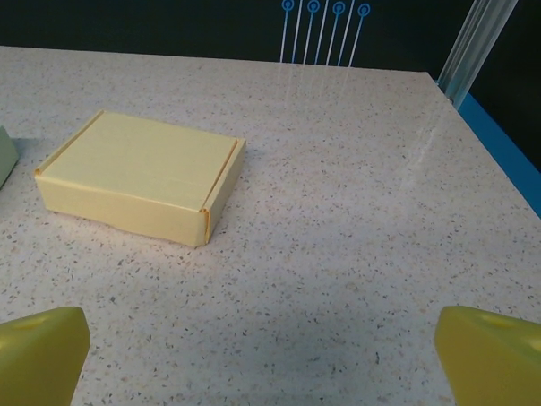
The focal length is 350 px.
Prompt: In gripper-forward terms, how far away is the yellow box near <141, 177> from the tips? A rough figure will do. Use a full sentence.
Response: Along the tool axis, the yellow box near <141, 177> sits beyond the tool tip by 20 cm.

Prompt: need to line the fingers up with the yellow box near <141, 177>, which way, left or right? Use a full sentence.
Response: Measured against the claw, the yellow box near <141, 177> lies left.

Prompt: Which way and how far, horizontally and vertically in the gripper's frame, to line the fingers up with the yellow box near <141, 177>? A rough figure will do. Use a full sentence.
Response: Aligning the claw with the yellow box near <141, 177> in the end effector's frame takes 10 cm to the left and 4 cm down.

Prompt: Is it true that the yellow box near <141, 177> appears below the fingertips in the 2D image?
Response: No.

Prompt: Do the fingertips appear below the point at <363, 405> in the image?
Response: No.

